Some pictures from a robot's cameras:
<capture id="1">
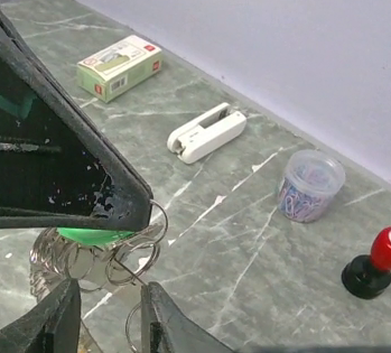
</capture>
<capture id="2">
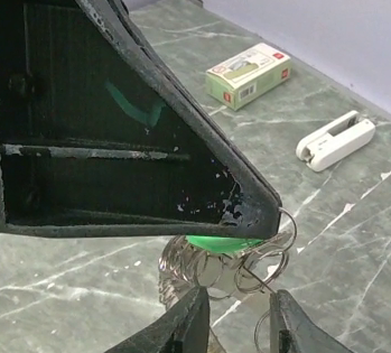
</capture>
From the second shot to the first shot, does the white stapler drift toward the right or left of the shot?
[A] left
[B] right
A
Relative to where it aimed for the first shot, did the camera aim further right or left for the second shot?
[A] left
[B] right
A
